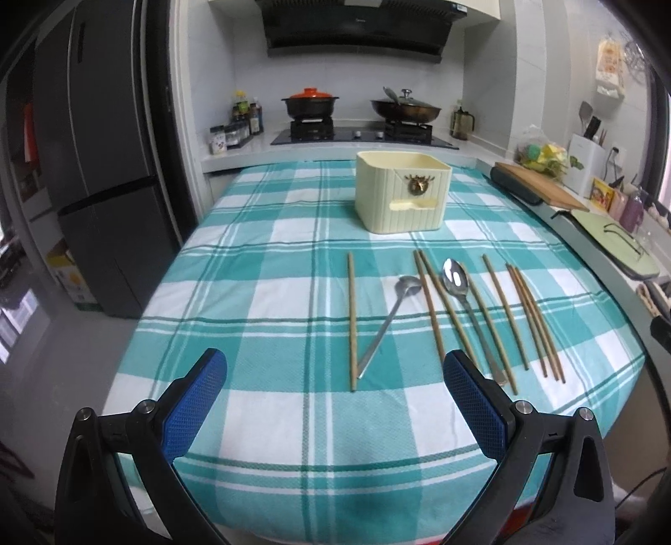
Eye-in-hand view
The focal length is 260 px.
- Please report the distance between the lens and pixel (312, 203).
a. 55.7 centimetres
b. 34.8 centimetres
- a
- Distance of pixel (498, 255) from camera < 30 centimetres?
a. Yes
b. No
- b
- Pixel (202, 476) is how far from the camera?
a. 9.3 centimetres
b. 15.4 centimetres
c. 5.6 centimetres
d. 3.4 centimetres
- b
